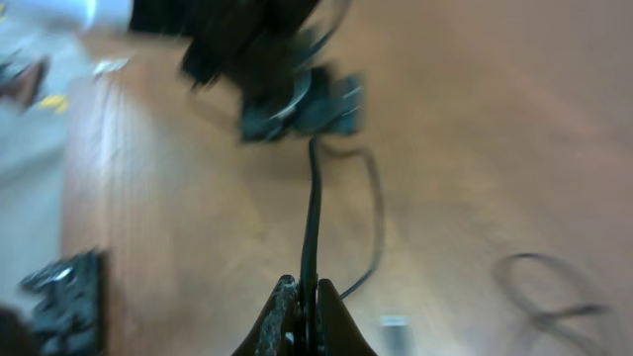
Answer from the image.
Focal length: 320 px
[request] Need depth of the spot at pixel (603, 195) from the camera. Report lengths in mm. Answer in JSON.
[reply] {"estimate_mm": 420}
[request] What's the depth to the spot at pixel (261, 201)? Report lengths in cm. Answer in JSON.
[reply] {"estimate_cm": 44.9}
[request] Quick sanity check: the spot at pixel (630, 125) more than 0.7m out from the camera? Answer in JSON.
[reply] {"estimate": false}
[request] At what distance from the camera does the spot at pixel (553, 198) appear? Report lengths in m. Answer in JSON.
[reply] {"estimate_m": 0.422}
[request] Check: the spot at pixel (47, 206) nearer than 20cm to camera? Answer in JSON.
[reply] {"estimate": false}
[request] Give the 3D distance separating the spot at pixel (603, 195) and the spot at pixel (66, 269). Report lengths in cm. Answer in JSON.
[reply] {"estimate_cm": 69.8}
